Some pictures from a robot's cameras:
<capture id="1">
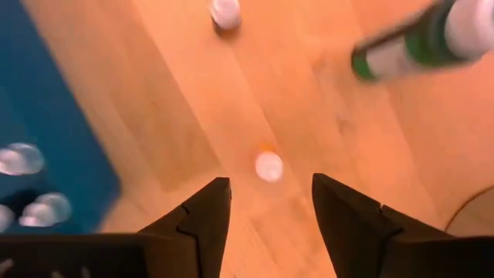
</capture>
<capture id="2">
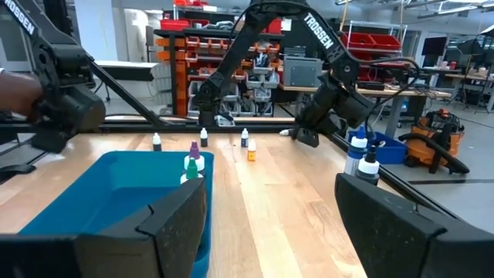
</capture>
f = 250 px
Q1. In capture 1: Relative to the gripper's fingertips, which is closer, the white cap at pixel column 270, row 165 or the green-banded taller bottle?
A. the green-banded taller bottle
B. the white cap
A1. B

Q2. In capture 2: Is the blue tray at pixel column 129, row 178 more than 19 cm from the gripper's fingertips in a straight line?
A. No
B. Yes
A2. B

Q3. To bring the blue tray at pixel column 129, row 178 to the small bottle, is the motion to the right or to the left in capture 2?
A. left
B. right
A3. B

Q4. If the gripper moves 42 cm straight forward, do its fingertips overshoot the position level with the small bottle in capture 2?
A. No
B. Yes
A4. B

